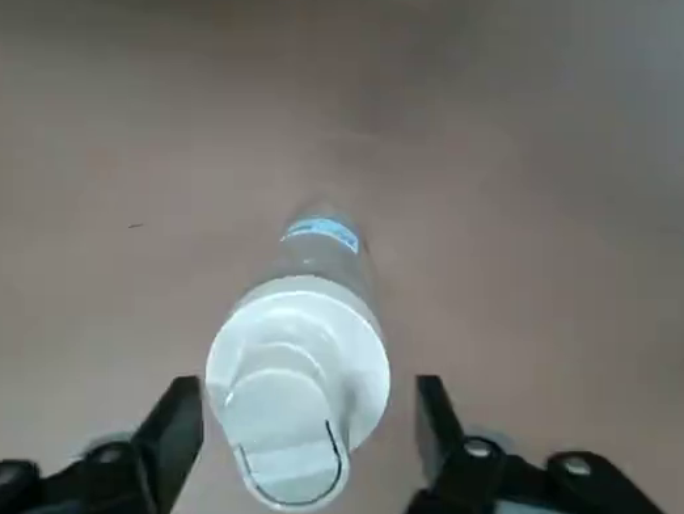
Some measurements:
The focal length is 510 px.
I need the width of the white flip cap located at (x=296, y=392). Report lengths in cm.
5.8 centimetres.

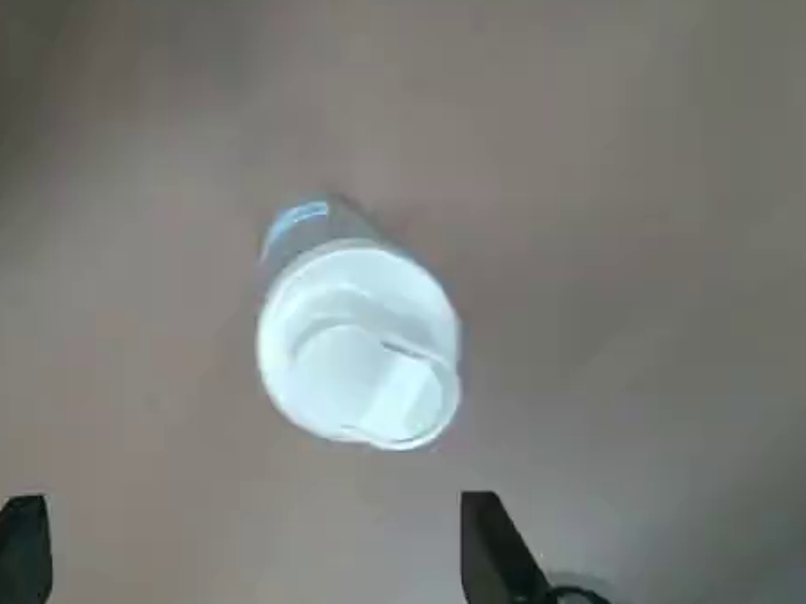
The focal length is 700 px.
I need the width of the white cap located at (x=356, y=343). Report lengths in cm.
5.8 centimetres.

